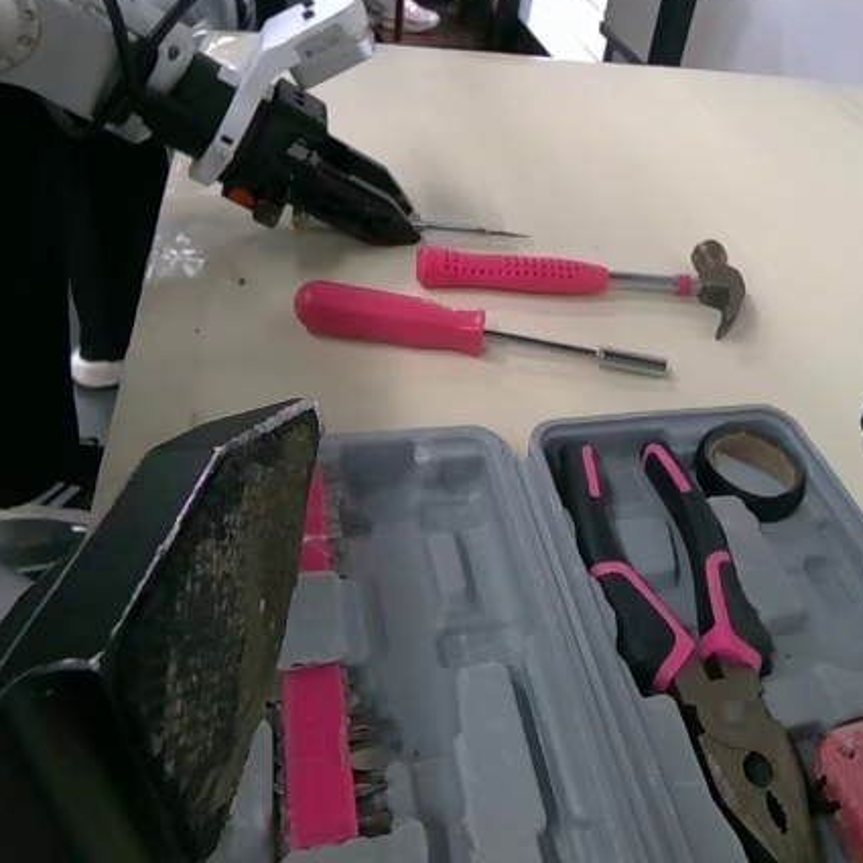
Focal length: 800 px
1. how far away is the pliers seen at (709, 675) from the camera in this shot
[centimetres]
24.3 centimetres
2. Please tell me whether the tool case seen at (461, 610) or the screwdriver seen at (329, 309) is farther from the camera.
the screwdriver
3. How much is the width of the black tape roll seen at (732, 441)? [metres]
0.043 metres
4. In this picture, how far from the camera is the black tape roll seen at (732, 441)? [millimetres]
326 millimetres
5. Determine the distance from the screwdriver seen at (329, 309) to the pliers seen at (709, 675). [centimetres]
22.2 centimetres
